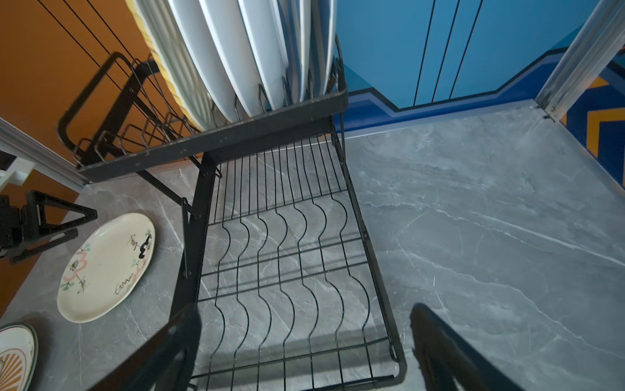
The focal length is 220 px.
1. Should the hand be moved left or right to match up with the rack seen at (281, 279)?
left
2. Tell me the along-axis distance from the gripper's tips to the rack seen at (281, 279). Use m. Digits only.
0.202
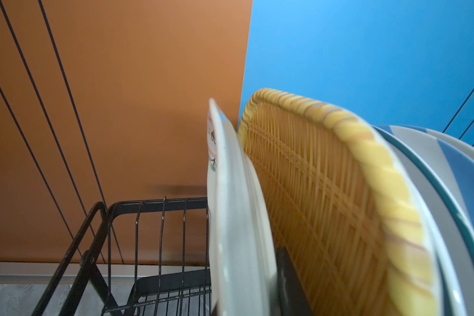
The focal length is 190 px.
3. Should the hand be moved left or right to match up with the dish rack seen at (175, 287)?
left
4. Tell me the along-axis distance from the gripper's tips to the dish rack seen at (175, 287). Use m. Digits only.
0.138
